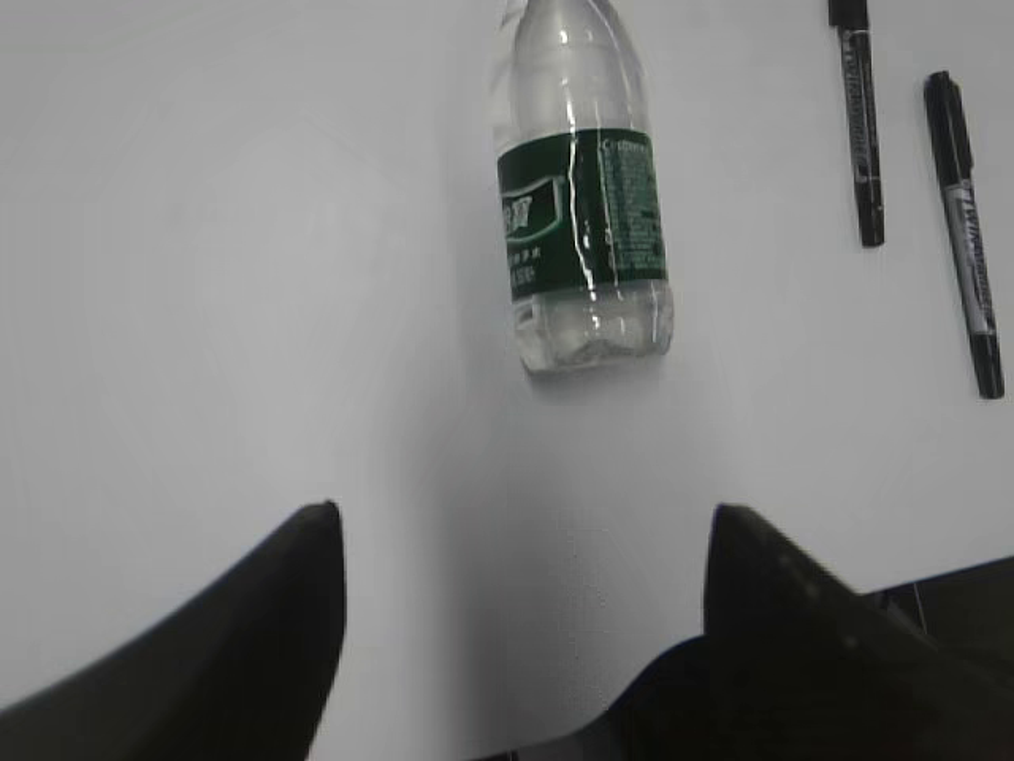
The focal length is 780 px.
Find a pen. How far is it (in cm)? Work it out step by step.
Position in the image: (953, 146)
Edge pixels: (939, 74), (993, 399)
Size in pixels = √((993 − 939)² + (399 − 74)²) = 329 px
Physical size ≈ 14.0 cm
Depth = focal length × physical size ÷ size in pixels = 780 × 14.0 ÷ 329 = 33.2 cm
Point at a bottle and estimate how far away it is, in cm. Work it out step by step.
Position in the image: (582, 225)
Edge pixels: (502, 189), (654, 173)
Size in pixels = √((654 − 502)² + (189 − 173)²) = 153 px
Physical size ≈ 5.5 cm
Depth = focal length × physical size ÷ size in pixels = 780 × 5.5 ÷ 153 = 28.0 cm
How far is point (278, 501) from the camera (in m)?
0.309
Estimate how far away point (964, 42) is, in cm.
34.6
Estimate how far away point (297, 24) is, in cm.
31.9
